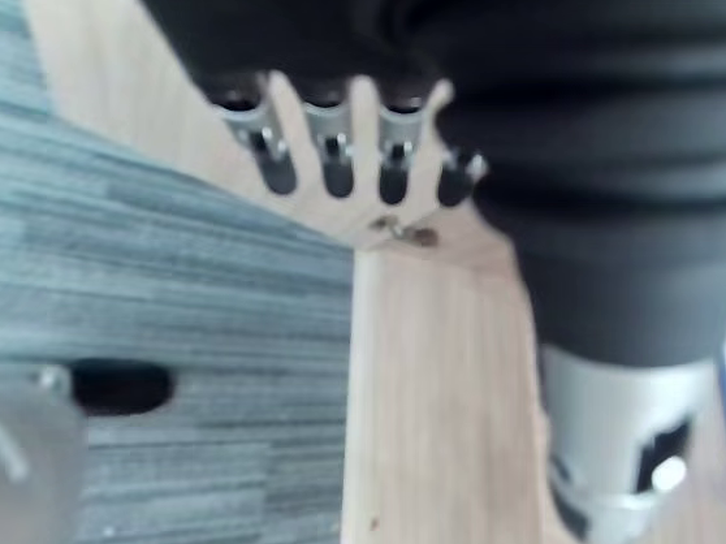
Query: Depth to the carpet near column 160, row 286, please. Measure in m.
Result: 0.55
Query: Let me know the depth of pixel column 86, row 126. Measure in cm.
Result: 50
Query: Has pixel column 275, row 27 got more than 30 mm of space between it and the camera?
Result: Yes
